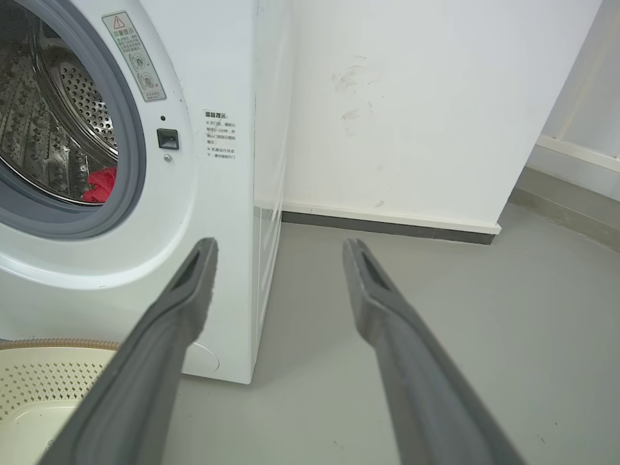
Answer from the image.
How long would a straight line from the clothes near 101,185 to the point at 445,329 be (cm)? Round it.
80 centimeters
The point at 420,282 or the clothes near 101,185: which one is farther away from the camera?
the point at 420,282
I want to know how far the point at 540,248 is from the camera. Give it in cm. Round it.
111 centimeters
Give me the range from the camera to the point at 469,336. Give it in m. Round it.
0.79 meters
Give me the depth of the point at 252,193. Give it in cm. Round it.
35 centimeters
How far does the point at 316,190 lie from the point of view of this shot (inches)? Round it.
40 inches
